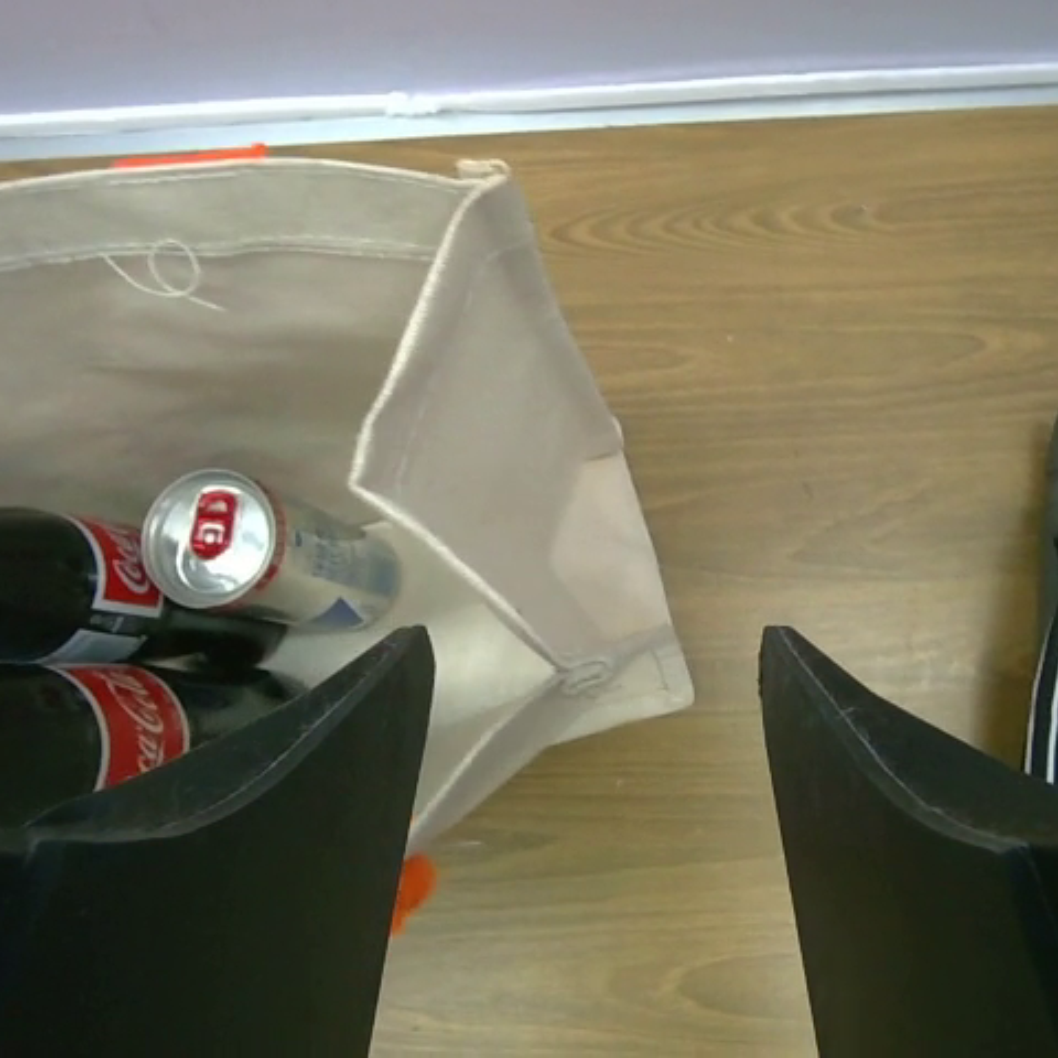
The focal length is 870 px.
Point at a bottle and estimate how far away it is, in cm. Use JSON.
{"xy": [16, 739], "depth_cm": 24.9}
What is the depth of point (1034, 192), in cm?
45.4
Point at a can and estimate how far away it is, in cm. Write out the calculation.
Location: (228, 541)
Edges: (261, 615), (281, 495)
Apparent size = √((281 − 261)² + (615 − 495)²) = 122 px
Physical size ≈ 4.7 cm
Distance = focal length × physical size ÷ apparent size = 870 × 4.7 ÷ 122 = 33.5 cm
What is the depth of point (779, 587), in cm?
42.9
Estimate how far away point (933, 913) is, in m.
0.06
